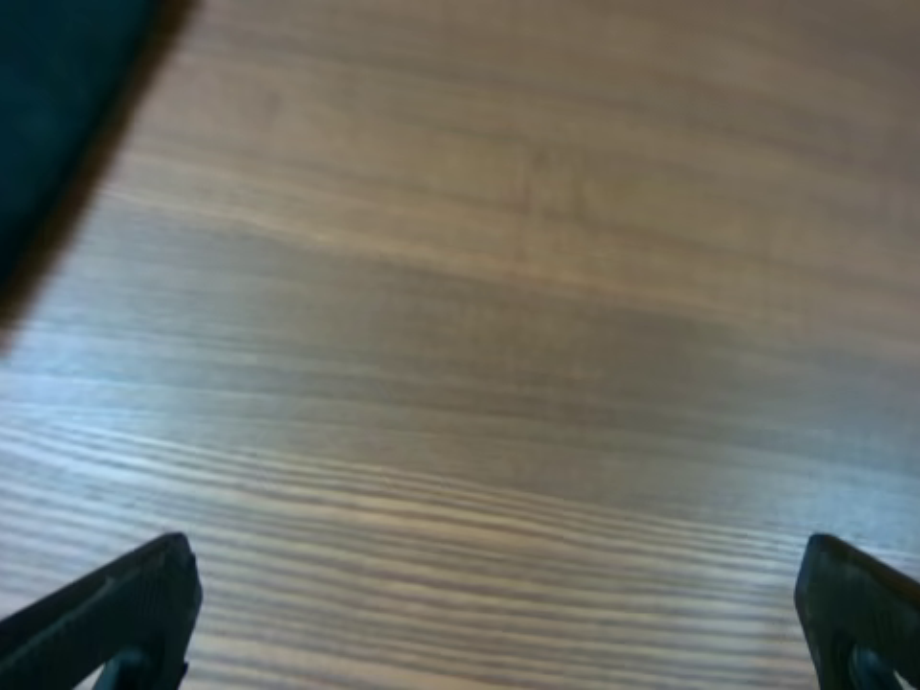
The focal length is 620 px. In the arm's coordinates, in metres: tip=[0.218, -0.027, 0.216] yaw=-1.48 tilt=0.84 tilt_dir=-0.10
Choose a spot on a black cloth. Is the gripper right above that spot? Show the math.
Black cloth: pixel (6, 66)
Going straight down, the gripper lands at: (403, 578)
Gap right in the picture ≈ -0.219 m
Gap up in the picture ≈ 0.239 m
Picture right, in the arm's axes = (cos(yaw), sin(yaw)) = (cos(-1.48), sin(-1.48)) = (0.091, -0.996)
Picture up, in the arm's axes = (-sin(yaw), cos(yaw)) = (0.996, 0.091)
Move = gap right × picture right + gap up × picture up = -0.219 × (0.091, -0.996) + 0.239 × (0.996, 0.091) = (0.218, 0.240) m
Goal = tip + move = (0.218, -0.027) + (0.218, 0.240) = (0.436, 0.213) m
Distance to move = √(0.218² + 0.240²) = 0.324 m
Lined up (within 0.02 m)? 0.324 ≥ 0.02, so no
